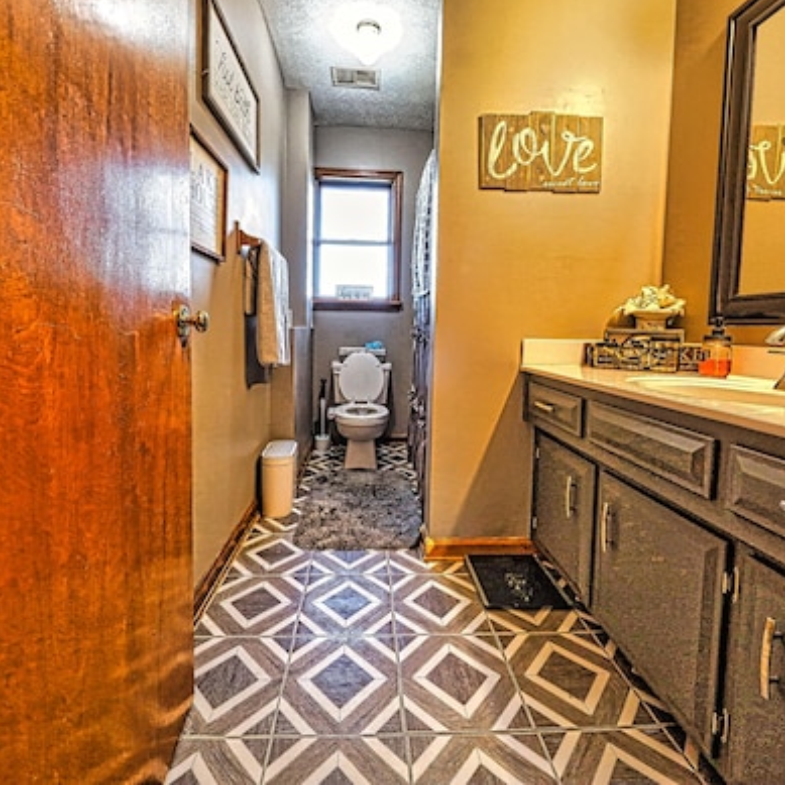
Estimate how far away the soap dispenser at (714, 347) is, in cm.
173.7
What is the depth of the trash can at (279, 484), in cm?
258.4
